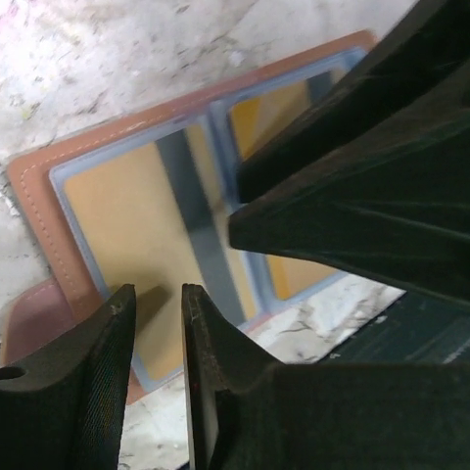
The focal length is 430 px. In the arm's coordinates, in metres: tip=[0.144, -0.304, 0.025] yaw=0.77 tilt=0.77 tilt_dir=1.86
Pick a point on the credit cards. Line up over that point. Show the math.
Credit cards: pixel (142, 211)
Going straight down, the gripper lands at: (147, 284)
Gap right in the picture: about -0.003 m
Gap up in the picture: about 0.028 m
Picture right, in the arm's axes = (cos(yaw), sin(yaw)) = (cos(0.77), sin(0.77)) = (0.718, 0.696)
Picture up, in the arm's axes = (-sin(yaw), cos(yaw)) = (-0.696, 0.718)
Move = gap right * picture right + gap up * picture up = -0.003 * (0.718, 0.696) + 0.028 * (-0.696, 0.718) = (-0.022, 0.018) m
Target = tip + move = (0.144, -0.304) + (-0.022, 0.018) = (0.122, -0.286) m
Length of the move = sqrt((-0.022)^2 + 0.018^2) = 0.028 m
Lined up already (within 0.02 m)? 0.028 >= 0.02, so no
